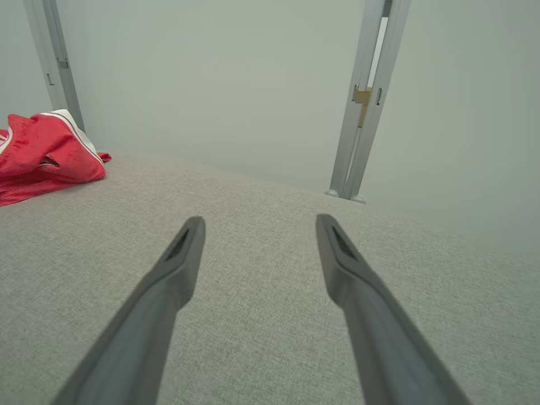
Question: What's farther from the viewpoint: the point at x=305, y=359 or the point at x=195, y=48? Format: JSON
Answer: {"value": "point at x=195, y=48"}

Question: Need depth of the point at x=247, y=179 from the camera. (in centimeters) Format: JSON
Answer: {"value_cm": 48.1}

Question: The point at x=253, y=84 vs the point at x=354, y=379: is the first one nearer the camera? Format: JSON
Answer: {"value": false}

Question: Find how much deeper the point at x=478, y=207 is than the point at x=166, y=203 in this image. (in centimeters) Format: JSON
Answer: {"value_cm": 27.4}

